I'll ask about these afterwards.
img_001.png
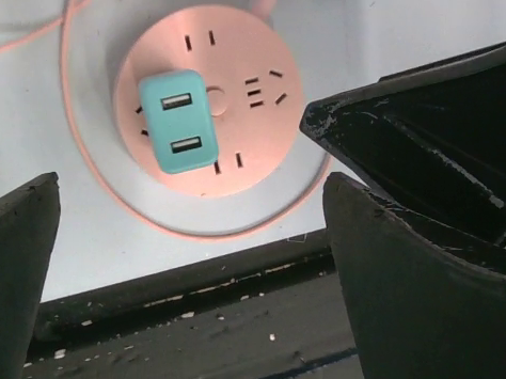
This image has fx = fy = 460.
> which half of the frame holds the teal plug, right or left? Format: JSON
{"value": "left"}
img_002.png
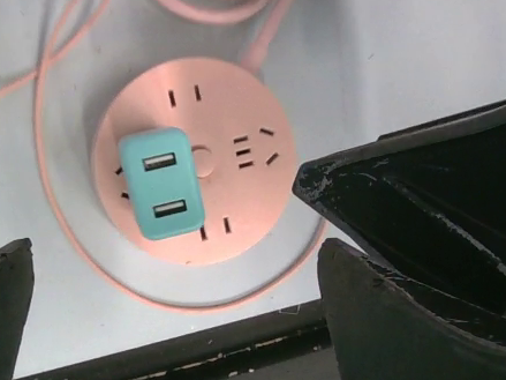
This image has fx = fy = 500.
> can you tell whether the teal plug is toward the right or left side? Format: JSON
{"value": "left"}
